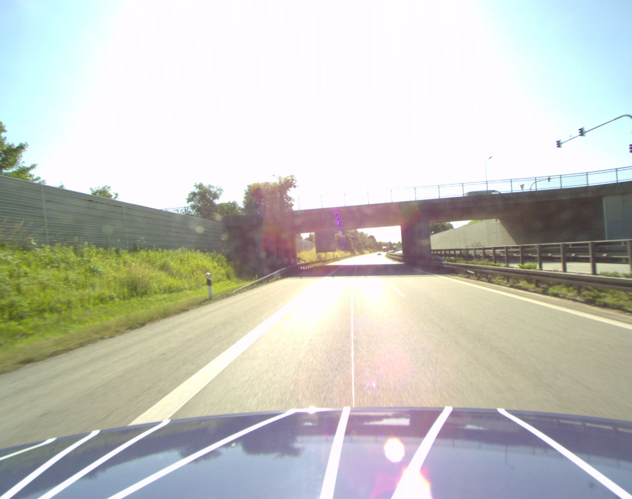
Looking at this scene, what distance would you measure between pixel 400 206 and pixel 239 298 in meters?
18.7

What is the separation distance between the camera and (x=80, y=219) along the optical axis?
47.9ft

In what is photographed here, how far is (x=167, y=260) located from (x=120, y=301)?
5380 millimetres

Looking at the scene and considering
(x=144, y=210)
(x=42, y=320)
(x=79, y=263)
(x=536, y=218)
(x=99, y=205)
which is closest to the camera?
(x=42, y=320)

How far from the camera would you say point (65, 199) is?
14.1 meters

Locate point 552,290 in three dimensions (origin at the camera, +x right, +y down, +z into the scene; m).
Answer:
(8.01, 1.38, 9.29)

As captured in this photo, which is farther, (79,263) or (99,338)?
(79,263)

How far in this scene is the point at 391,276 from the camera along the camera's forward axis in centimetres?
1966

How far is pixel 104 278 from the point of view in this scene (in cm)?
1282

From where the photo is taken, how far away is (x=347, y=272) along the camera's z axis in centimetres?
2455

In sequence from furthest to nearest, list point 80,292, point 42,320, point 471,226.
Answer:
1. point 471,226
2. point 80,292
3. point 42,320

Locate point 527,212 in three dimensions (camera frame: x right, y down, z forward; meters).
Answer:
(27.29, -4.73, 36.05)

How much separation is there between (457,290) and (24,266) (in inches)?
607

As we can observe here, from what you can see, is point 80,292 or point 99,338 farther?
point 80,292

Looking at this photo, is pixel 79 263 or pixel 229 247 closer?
pixel 79 263

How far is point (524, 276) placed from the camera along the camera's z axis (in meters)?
9.93

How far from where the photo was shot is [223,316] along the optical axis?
8.66 m

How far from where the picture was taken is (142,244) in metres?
18.0

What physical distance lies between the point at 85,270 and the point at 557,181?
1299 inches

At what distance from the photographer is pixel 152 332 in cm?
713

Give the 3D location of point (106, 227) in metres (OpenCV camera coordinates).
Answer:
(-10.08, -1.05, 15.94)

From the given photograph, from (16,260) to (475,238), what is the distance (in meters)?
61.7

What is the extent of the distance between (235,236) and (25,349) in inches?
937
